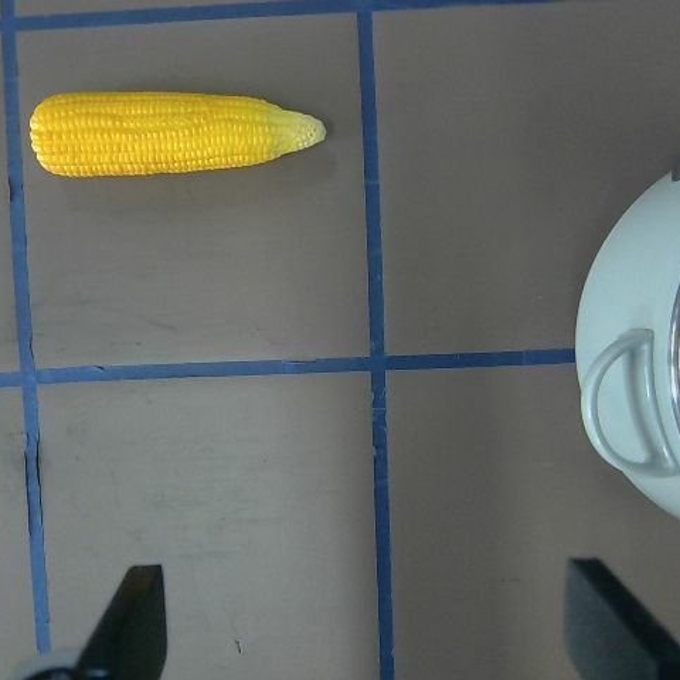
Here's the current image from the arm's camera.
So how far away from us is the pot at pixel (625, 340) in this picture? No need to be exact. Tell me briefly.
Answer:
Estimated at 33 cm.
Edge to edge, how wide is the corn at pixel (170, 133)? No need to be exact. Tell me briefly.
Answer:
Looks like 5 cm.
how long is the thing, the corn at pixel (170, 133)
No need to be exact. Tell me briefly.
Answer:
Somewhere around 18 cm.
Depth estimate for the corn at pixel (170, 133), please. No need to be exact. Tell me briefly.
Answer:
Maybe 40 cm.
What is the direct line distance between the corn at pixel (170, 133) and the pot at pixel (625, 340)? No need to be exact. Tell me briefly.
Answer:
Around 28 cm, point to point.
